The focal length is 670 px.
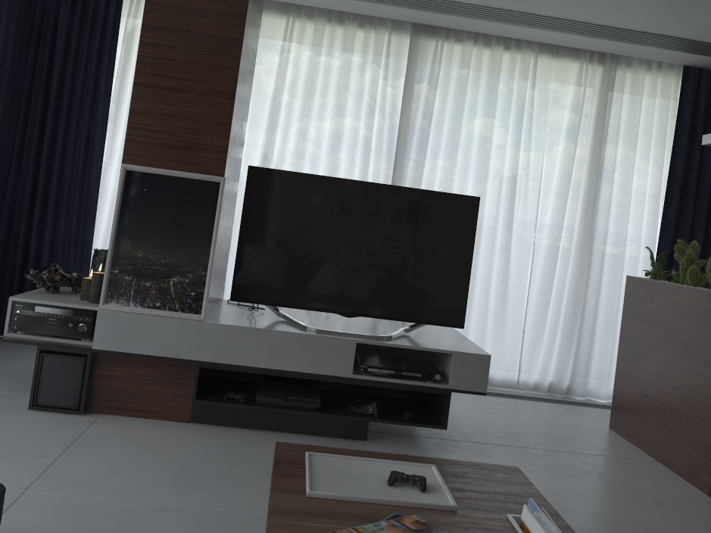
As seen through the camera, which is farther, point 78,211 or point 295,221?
point 78,211

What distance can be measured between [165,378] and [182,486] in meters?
0.80

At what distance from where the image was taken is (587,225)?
4.94 meters

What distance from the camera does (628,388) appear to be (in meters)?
4.12

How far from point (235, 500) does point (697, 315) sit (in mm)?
2465

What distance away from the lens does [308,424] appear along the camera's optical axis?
11.1ft

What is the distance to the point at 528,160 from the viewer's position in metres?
4.87

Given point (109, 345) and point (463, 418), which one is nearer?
point (109, 345)

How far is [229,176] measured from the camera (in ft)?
11.5

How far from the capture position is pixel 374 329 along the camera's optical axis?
3706 mm

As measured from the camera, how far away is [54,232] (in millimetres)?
4601

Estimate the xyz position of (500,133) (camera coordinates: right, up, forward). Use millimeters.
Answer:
(1076, 981, 4873)

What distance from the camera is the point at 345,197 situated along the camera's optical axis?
3.47m

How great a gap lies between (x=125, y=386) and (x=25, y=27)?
274 centimetres

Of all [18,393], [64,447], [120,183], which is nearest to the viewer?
[64,447]

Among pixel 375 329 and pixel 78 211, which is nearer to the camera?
pixel 375 329

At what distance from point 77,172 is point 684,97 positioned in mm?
4433

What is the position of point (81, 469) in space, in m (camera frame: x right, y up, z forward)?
(-1.05, -0.77, 2.65)

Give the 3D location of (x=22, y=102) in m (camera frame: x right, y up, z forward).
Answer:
(-2.26, 1.11, 4.46)

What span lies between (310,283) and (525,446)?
4.76 feet

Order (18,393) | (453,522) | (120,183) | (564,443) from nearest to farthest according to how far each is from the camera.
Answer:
1. (453,522)
2. (120,183)
3. (18,393)
4. (564,443)

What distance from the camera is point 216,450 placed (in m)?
3.03

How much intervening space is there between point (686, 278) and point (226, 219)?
2.54 metres
